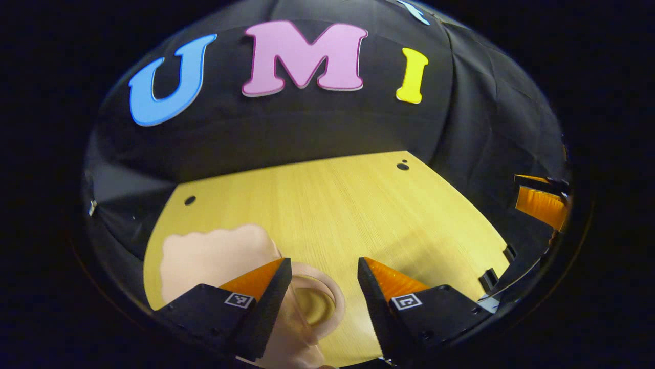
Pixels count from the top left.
Prompt: Give me the range from the camera to the wooden tabletop seen at (328, 205). Measure in inches. Roughly is fine. Return JSON.
Response: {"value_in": 15}

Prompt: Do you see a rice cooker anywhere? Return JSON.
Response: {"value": false}

Prompt: For the spot at pixel (249, 221) and the spot at pixel (334, 204), which is farther from the camera? Return JSON.
Response: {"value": "spot at pixel (334, 204)"}

Prompt: What depth does the camera see the spot at pixel (335, 63) at, in inches? Roughly is fine. Return JSON.
Response: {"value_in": 13}

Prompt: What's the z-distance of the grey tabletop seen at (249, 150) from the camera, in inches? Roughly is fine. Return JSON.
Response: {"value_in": null}

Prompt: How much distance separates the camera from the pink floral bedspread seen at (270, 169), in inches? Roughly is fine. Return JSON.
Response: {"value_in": null}

